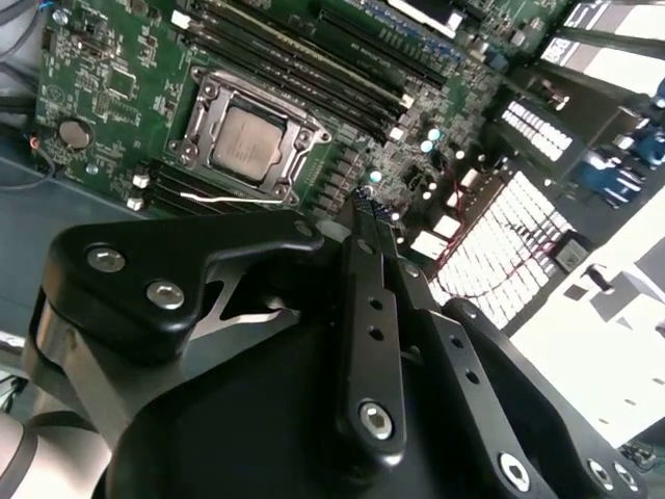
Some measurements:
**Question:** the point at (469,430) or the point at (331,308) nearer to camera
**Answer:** the point at (469,430)

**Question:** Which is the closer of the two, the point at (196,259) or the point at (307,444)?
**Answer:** the point at (307,444)

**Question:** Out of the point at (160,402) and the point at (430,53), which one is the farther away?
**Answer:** the point at (430,53)

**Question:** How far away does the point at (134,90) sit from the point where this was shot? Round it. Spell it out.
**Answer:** twenty-eight centimetres

